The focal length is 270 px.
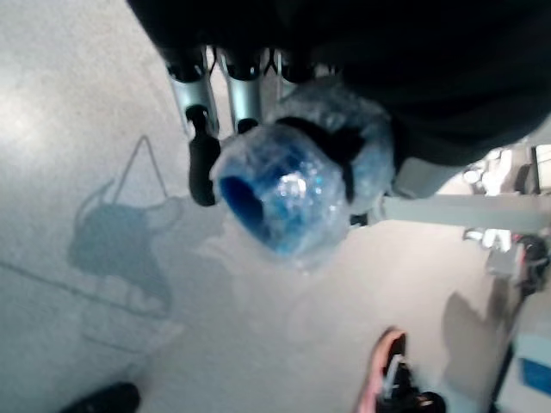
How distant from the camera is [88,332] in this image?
1.350 feet

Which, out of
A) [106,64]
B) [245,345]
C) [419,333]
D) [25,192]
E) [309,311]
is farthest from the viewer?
[419,333]

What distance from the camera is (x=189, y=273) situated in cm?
49.7

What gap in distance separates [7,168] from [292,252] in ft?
1.590

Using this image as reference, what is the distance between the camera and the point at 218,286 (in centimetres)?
52.7

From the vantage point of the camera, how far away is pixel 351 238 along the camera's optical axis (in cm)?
74.0

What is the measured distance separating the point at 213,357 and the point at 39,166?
42.9 centimetres

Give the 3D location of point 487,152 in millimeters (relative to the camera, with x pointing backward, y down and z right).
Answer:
(-73, -19, 56)

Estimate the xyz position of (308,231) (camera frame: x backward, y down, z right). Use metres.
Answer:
(-0.077, 0.003, 0.008)

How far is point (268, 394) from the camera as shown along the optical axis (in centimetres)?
59.7

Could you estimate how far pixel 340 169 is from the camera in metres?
0.079

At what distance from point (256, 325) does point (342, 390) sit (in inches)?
14.06

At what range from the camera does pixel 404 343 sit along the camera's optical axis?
802mm

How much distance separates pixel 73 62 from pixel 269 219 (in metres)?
0.509

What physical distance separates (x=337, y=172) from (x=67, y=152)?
1.556 ft

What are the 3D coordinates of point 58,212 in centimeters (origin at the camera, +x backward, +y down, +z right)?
(-39.6, -1.3, -32.8)

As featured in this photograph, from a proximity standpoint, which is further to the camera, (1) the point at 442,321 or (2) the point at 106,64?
(1) the point at 442,321

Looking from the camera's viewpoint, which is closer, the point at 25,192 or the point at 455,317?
the point at 25,192

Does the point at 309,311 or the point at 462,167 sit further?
the point at 309,311

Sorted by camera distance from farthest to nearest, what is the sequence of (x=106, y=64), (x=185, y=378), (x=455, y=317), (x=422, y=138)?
(x=455, y=317) > (x=185, y=378) > (x=106, y=64) > (x=422, y=138)

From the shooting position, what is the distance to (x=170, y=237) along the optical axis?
47.8 centimetres

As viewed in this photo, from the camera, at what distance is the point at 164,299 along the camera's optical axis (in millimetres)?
472

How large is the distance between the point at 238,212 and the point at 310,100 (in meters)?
0.046
